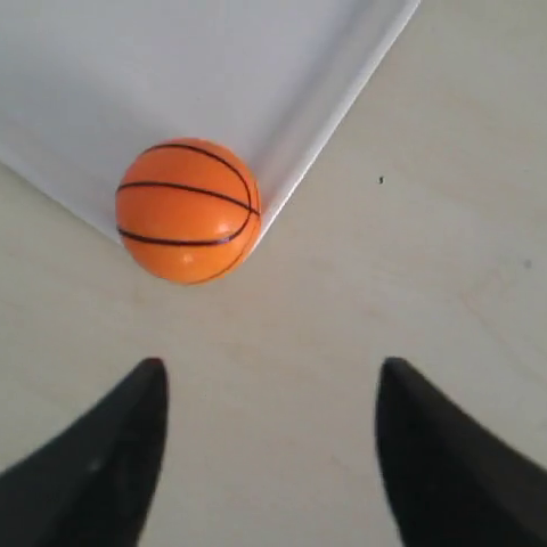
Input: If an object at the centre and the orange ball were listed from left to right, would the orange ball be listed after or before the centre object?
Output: before
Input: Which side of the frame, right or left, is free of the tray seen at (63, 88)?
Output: right
